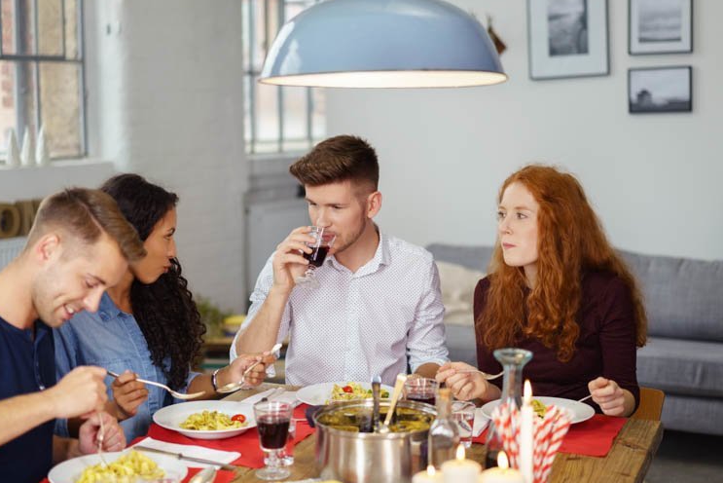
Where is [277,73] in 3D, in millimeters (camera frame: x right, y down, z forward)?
(-160, -320, 1830)

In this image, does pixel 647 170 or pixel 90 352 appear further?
pixel 647 170

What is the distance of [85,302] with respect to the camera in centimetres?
179

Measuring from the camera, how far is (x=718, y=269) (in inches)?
175

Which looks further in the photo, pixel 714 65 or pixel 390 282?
pixel 714 65

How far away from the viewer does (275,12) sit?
6.50m

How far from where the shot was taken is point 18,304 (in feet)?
5.92

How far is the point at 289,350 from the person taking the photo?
2807 mm

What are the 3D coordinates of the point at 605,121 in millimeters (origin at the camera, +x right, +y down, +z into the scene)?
(1236, -608, 4847)

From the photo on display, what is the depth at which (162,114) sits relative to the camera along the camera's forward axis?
520cm

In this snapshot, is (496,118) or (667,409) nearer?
(667,409)

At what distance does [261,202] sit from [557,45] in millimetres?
2225

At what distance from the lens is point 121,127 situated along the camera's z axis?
497 cm

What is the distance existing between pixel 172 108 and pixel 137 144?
1.16 feet

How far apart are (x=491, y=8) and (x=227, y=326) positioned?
2.26 metres

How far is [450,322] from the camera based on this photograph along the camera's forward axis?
475cm

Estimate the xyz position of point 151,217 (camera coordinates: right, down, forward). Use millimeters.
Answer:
(-516, -59, 2360)

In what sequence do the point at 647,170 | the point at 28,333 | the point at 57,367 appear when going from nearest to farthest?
the point at 28,333
the point at 57,367
the point at 647,170

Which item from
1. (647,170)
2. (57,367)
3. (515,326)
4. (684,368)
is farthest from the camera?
(647,170)

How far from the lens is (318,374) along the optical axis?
2.78 m

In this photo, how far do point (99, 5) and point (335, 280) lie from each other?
282 centimetres

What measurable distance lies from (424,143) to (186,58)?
141 centimetres

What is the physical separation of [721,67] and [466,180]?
1.42 metres
